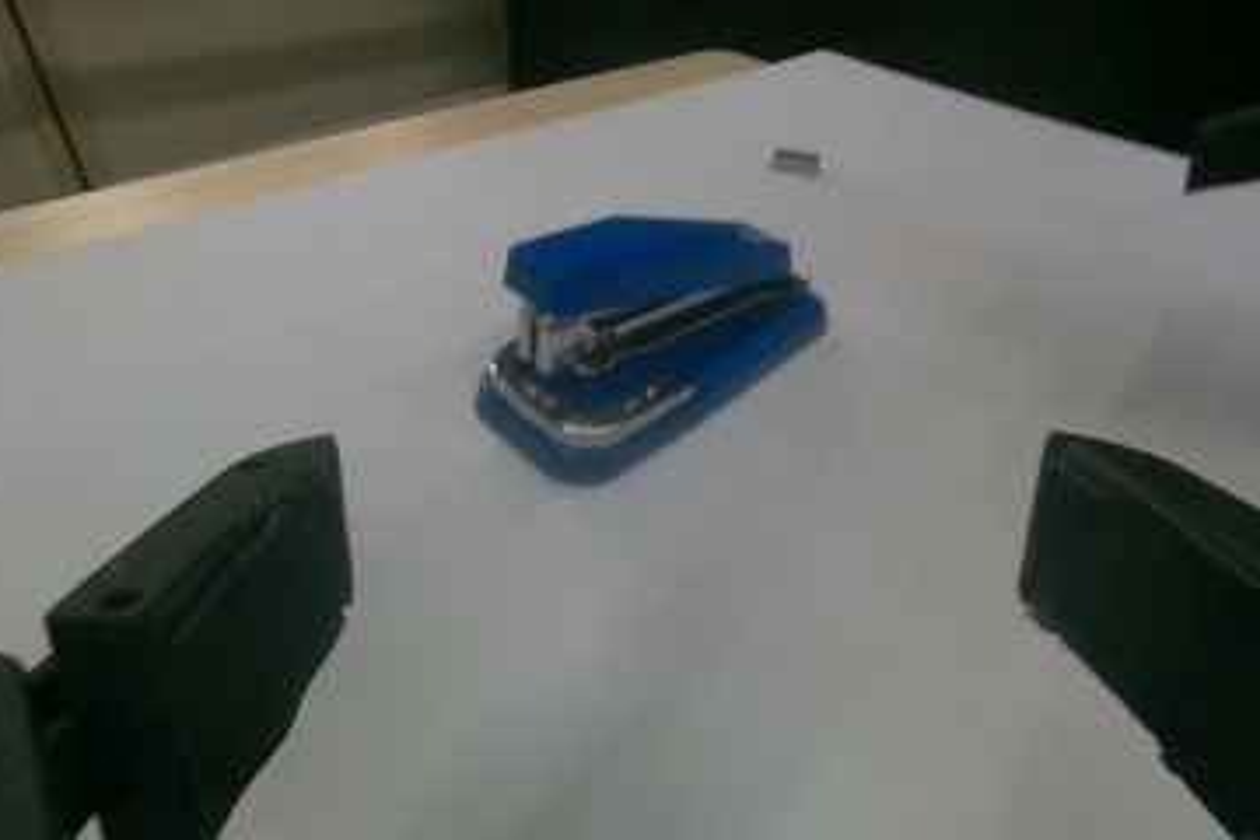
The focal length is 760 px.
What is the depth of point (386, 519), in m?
0.206
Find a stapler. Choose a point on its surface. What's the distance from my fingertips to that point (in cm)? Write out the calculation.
Where the fingertips would meet: at (670, 470), depth ~ 11.4 cm
Stapler: at (670, 306), depth ~ 24.5 cm
Ahead = object depth - fingertip depth = 24.5 - 11.4 = 13.1 cm
Right of the fingertips ~ 1.1 cm
Down from the fingertips ~ -4.4 cm
Straight-line distance = sqrt(ahead**2 + right**2 + down**2) = sqrt(13.1**2 + 1.1**2 + (-4.4)**2) = 13.9 cm
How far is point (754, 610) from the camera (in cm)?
19.2
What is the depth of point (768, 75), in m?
0.532
